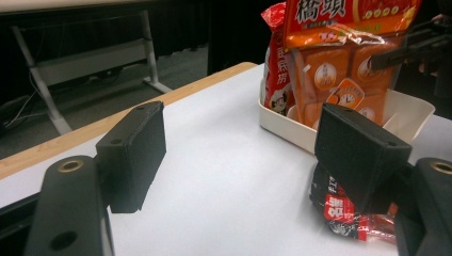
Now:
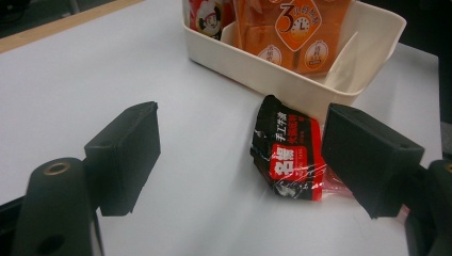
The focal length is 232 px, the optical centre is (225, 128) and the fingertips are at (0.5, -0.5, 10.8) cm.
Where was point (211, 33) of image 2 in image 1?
[279, 110]
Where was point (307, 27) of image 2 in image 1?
[352, 100]
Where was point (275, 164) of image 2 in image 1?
[328, 209]
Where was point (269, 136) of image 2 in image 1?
[323, 187]
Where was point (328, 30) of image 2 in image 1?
[372, 100]
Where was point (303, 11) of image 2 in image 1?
[347, 90]
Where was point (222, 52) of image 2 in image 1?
[285, 124]
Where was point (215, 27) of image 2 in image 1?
[282, 106]
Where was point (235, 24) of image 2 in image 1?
[296, 104]
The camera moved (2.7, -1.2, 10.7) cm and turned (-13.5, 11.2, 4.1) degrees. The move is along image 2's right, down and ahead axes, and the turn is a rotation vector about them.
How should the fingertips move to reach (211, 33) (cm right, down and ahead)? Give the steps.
Match in image 1: (279, 110)
Lens distortion: small
Corrected for the turn = (279, 110) rotated by (13.5, -11.2, -4.1) degrees = (231, 52)
Shift in x = 231 - 211 = 20 px
Pixels from centre = 231 - 225 = 6 px
Depth = (focal length * move right - pixels from centre * move ahead) / shift = (232 * 2.7 - 6 * 10.7) / 20 = (626.4 - 64.2) / 20 = 562.2 / 20 = 28.1 cm
Right of the camera = (x - centre x) * depth / focal length = (211 - 225) * 28.1 / 232 = -1.7 cm
Down from the camera = (y - centre y) * depth / focal length = (33 - 128) * 28.1 / 232 = -11.5 cm
From the fingertips = (right, down, depth) - fingertips = (-1.7, -11.5, 28.1) - (0.5, -0.5, 10.8) = (-2.2, -11.0, 17.3) cm
Between the fingers? no
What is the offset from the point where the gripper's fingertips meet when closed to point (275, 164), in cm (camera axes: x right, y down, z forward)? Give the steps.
Match in image 1: (328, 209)
Lens distortion: small
Corrected for the turn = (328, 209) rotated by (13.5, -11.2, -4.1) degrees = (277, 143)
Shift in y = 143 - 164 = -21 px
Pixels from centre = 143 - 128 = 15 px
Depth = (focal length * move down - pixels from centre * move ahead) / shift = (232 * (-1.2) - 15 * 10.7) / (-21) = (-278.4 - 160.5) / (-21) = -438.9 / (-21) = 20.9 cm
Right of the camera = (x - centre x) * depth / focal length = (275 - 225) * 20.9 / 232 = 4.5 cm
Down from the camera = (y - centre y) * depth / focal length = (164 - 128) * 20.9 / 232 = 3.2 cm
From the fingertips = (right, down, depth) - fingertips = (4.5, 3.2, 20.9) - (0.5, -0.5, 10.8) = (4.0, 3.7, 10.1) cm
Between the fingers? no
